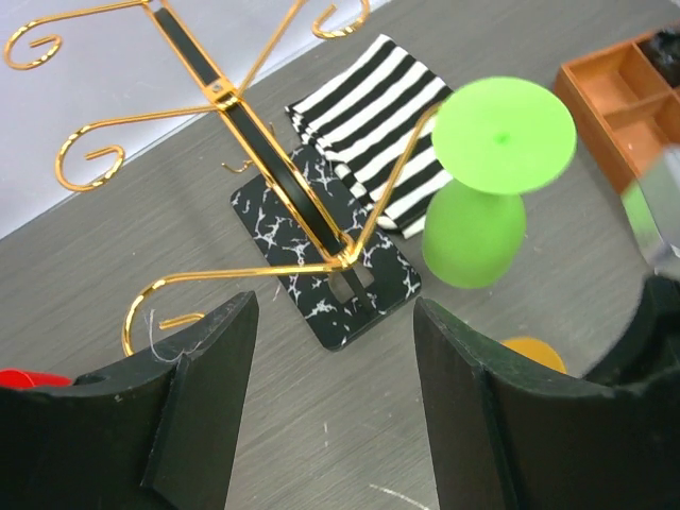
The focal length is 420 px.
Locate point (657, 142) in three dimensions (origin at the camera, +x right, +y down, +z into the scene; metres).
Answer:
(0.388, -0.139, 0.504)

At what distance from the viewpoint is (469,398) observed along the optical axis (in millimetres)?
86

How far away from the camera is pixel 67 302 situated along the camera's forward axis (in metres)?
0.590

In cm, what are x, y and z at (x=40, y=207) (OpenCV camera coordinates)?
(-48.1, -7.9, 66.1)

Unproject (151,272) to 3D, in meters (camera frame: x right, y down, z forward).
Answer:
(-0.264, 0.022, 0.580)

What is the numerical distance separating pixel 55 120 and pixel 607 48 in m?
0.734

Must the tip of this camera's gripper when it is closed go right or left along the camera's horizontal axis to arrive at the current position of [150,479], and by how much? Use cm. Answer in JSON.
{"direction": "left", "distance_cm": 3.0}

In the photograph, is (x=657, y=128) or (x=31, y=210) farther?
(x=31, y=210)

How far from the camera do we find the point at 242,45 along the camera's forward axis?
2.074 feet

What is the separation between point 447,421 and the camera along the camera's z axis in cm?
10.3

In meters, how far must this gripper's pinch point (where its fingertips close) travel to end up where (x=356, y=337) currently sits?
0.347

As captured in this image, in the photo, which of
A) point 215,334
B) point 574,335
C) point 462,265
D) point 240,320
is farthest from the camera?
point 574,335

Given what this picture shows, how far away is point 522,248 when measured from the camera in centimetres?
49.4

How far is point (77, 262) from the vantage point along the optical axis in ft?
2.002

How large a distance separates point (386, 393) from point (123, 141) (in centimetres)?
54.8

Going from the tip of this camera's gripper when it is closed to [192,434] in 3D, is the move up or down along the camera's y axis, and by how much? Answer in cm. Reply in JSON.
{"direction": "down", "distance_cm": 2.0}

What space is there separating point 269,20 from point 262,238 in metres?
0.342

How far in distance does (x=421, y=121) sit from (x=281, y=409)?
365mm

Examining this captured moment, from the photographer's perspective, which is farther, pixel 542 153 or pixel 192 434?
pixel 542 153

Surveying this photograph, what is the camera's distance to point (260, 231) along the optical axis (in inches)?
21.57

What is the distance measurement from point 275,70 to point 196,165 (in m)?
0.200

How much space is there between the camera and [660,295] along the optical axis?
0.169 meters

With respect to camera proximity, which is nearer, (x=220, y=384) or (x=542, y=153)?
(x=220, y=384)

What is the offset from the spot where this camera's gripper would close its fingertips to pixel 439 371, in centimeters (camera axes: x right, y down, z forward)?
(2.9, 1.4, -3.9)

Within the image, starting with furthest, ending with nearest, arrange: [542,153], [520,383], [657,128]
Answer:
[657,128], [542,153], [520,383]

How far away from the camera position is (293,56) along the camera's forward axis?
0.668 metres

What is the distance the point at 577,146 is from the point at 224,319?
55.1 centimetres
